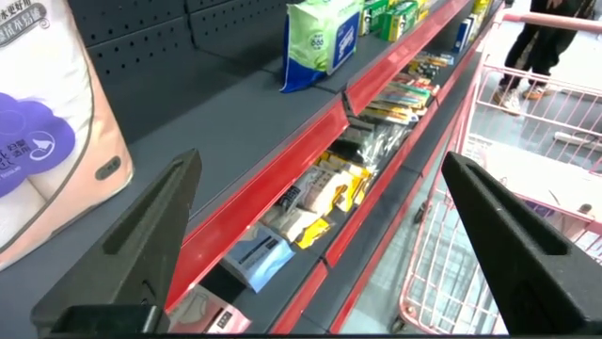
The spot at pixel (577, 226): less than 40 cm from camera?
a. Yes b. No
b
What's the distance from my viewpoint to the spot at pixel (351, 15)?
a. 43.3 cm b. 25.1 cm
a
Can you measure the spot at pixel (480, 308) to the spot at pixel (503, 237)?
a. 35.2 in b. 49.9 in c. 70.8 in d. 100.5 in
b
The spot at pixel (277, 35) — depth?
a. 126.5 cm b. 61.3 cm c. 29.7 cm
b
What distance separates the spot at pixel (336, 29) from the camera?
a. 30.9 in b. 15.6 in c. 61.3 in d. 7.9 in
b
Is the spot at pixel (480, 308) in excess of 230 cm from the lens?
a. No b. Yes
a
